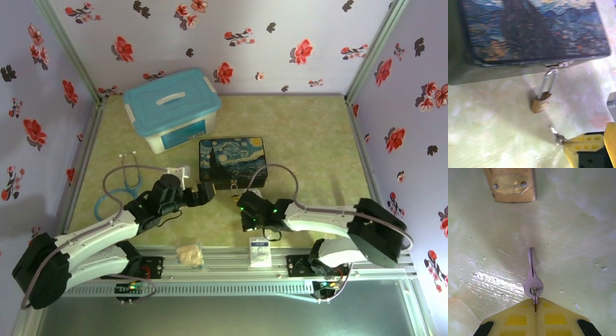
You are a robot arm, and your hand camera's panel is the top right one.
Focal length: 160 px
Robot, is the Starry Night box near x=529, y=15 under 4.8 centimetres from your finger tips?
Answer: nope
